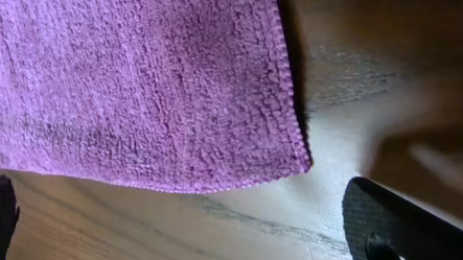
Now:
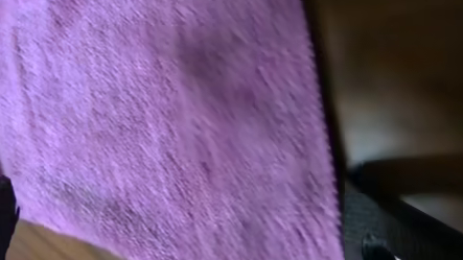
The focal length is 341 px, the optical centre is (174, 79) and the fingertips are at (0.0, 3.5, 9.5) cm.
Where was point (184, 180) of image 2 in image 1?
[158, 92]
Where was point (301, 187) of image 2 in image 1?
[260, 71]
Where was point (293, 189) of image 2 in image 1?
[253, 73]
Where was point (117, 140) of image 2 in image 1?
[94, 67]
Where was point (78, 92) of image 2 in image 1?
[55, 28]
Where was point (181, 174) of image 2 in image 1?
[155, 87]
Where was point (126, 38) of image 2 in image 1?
out of view
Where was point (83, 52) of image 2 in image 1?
out of view
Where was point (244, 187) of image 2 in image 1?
[211, 85]
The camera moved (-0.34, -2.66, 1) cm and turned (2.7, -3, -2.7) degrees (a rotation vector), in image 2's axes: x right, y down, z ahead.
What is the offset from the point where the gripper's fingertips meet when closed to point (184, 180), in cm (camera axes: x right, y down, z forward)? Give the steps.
In image 1: (158, 92)
Lens distortion: small
Corrected for the turn = (158, 92) rotated by (-2.7, 3, 2.7) degrees = (175, 108)
Parallax in y = 108 - 180 = -72 px
Pixels from centre = 108 - 79 = 29 px
Depth = (focal length × move down - pixels from centre × move ahead) / parallax = (341 × (-2.66) - 29 × 1) / (-72) = (-907.06 - 29) / (-72) = -936.06 / (-72) = 13.0 cm
Right of the camera = (x - centre x) × depth / focal length = (184 - 174) × 13.0 / 341 = 0.4 cm
Down from the camera = (y - centre y) × depth / focal length = (180 - 79) × 13.0 / 341 = 3.9 cm
From the fingertips = (right, down, depth) - fingertips = (0.4, 3.9, 13.0) - (0.0, 3.5, 9.5) = (0.4, 0.4, 3.5) cm
Between the fingers? no
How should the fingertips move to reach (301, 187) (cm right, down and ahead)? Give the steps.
In image 1: (260, 71)
Lens distortion: small
Corrected for the turn = (260, 71) rotated by (-2.7, 3, 2.7) degrees = (279, 92)
Parallax in y = 92 - 187 = -95 px
Pixels from centre = 92 - 79 = 13 px
Depth = (focal length × move down - pixels from centre × move ahead) / parallax = (341 × (-2.66) - 13 × 1) / (-95) = (-907.06 - 13) / (-95) = -920.06 / (-95) = 9.7 cm
Right of the camera = (x - centre x) × depth / focal length = (301 - 174) × 9.7 / 341 = 3.6 cm
Down from the camera = (y - centre y) × depth / focal length = (187 - 79) × 9.7 / 341 = 3.1 cm
From the fingertips = (right, down, depth) - fingertips = (3.6, 3.1, 9.7) - (0.0, 3.5, 9.5) = (3.6, -0.4, 0.2) cm
Between the fingers? maybe
